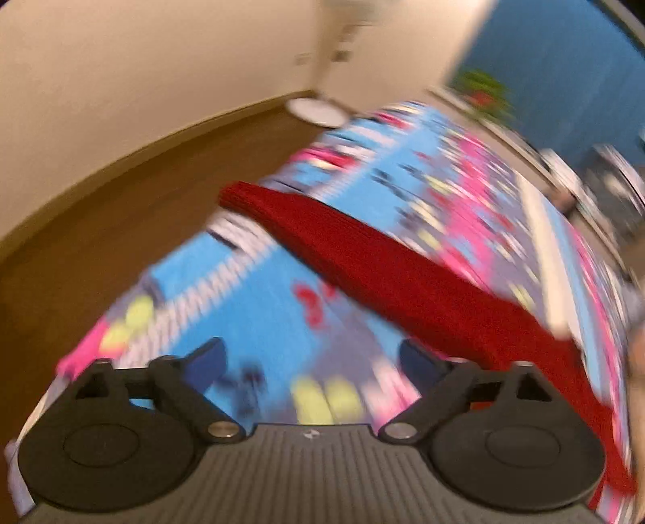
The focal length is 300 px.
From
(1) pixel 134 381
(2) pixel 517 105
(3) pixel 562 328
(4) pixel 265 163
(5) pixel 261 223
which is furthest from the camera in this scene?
(2) pixel 517 105

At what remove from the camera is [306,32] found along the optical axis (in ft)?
4.20

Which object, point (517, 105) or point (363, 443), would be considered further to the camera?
point (517, 105)

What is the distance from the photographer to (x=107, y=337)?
231 mm

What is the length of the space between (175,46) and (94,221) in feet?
2.29

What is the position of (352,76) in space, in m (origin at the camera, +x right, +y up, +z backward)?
(0.242, 1.209, -1.590)

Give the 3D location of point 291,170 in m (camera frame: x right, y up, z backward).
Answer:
(-0.039, 0.172, -0.500)

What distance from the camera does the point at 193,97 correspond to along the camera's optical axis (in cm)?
103.5

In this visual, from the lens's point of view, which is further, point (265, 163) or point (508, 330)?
point (265, 163)

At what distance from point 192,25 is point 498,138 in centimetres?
173.7

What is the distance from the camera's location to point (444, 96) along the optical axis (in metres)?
1.49

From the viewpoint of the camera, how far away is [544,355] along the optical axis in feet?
1.25

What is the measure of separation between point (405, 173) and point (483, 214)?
0.817ft

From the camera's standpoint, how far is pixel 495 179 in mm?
928

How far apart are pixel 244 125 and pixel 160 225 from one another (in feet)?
2.71

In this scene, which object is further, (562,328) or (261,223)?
(562,328)

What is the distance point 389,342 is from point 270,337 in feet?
0.46

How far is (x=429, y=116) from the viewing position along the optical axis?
1089mm

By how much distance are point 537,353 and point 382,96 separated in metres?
1.74

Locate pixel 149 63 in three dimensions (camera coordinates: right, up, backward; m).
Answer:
(-0.562, 0.709, -0.730)

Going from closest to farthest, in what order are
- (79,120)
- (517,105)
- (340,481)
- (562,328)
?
1. (340,481)
2. (562,328)
3. (79,120)
4. (517,105)

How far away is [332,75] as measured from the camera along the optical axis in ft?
5.09

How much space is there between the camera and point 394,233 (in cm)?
47.2
